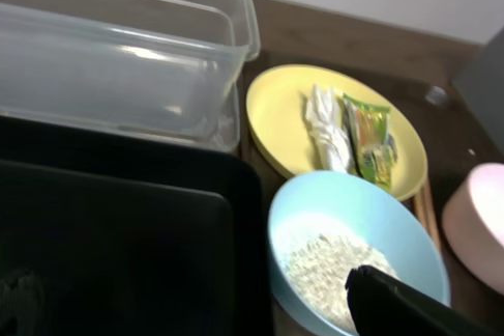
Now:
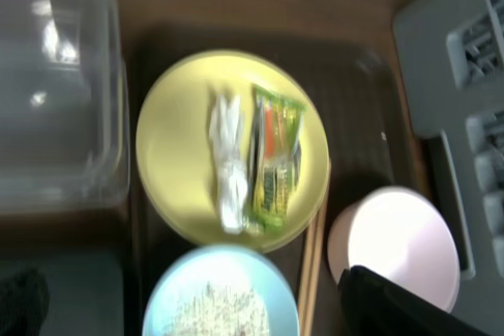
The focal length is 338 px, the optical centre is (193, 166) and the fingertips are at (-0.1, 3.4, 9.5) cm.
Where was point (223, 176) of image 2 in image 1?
[325, 139]
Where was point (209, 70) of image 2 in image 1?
[301, 78]
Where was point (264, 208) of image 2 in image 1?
[368, 177]
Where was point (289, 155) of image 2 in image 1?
[382, 143]
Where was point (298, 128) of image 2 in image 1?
[386, 125]
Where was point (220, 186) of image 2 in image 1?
[324, 148]
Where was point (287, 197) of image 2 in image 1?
[389, 170]
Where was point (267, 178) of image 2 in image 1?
[364, 159]
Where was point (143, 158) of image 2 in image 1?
[252, 119]
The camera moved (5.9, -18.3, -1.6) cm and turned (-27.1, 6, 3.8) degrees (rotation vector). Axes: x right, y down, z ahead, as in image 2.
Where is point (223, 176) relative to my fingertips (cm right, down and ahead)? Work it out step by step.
Match in image 1: (325, 139)
Lens distortion: small
With the camera's turn undone = (325, 139) rotated by (27.1, -6, -3.8) degrees = (296, -47)
Disparity in y = -47 - 176 = -223 px
Pixels from centre = -47 - 166 = -213 px
Depth = (focal length × move down - pixels from centre × move ahead) / disparity = (338 × (-18.3) - (-213) × (-1.6)) / (-223) = (-6185.4 - 340.8) / (-223) = -6526.2 / (-223) = 29.3 cm
Right of the camera = (x - centre x) × depth / focal length = (223 - 193) × 29.3 / 338 = 2.6 cm
Down from the camera = (y - centre y) × depth / focal length = (176 - 166) × 29.3 / 338 = 0.9 cm
Offset = (right, down, depth) - fingertips = (2.6, 0.9, 29.3) - (-0.1, 3.4, 9.5) = (2.7, -2.5, 19.8) cm
Is that point where the fingertips would close? no
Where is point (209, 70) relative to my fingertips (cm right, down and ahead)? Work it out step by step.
Match in image 1: (301, 78)
Lens distortion: small
With the camera's turn undone = (301, 78) rotated by (27.1, -6, -3.8) degrees = (274, -137)
Disparity in y = -137 - 70 = -207 px
Pixels from centre = -137 - 166 = -303 px
Depth = (focal length × move down - pixels from centre × move ahead) / disparity = (338 × (-18.3) - (-303) × (-1.6)) / (-207) = (-6185.4 - 484.8) / (-207) = -6670.2 / (-207) = 32.2 cm
Right of the camera = (x - centre x) × depth / focal length = (209 - 193) × 32.2 / 338 = 1.5 cm
Down from the camera = (y - centre y) × depth / focal length = (70 - 166) × 32.2 / 338 = -9.1 cm
Offset = (right, down, depth) - fingertips = (1.5, -9.1, 32.2) - (-0.1, 3.4, 9.5) = (1.6, -12.5, 22.7) cm
Is that point where the fingertips would close? no
